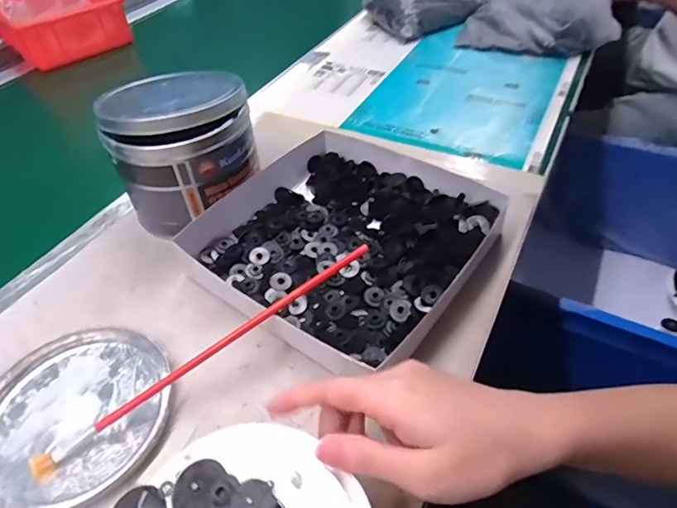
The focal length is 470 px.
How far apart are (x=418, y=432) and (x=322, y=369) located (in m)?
0.128

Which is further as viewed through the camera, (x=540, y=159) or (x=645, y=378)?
(x=645, y=378)

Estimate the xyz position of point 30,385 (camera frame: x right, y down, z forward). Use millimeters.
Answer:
(-221, 95, 335)

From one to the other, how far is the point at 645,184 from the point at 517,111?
0.418 m

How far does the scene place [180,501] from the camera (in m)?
0.216

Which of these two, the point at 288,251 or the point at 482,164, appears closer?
the point at 288,251

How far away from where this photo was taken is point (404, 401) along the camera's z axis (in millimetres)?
217

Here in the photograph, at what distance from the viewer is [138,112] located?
371mm

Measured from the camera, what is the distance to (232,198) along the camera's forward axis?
0.419 metres

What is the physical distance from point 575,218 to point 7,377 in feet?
3.055

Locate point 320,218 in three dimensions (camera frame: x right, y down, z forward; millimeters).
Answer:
(-16, -33, 431)

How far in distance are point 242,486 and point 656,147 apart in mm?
866

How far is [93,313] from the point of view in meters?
0.382

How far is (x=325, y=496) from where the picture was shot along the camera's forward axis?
21.8 cm

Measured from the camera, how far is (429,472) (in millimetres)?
207

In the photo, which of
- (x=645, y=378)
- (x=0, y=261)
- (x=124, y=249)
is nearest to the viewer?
(x=124, y=249)

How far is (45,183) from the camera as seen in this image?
1236 millimetres

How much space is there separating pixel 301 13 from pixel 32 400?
74.76 inches

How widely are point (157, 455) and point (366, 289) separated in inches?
7.27

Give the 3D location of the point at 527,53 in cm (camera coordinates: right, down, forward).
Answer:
(27.7, -29.4, 68.3)

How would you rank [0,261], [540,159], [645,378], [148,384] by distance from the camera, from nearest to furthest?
[148,384]
[540,159]
[645,378]
[0,261]

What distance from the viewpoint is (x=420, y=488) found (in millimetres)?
206

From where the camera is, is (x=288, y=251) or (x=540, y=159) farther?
(x=540, y=159)
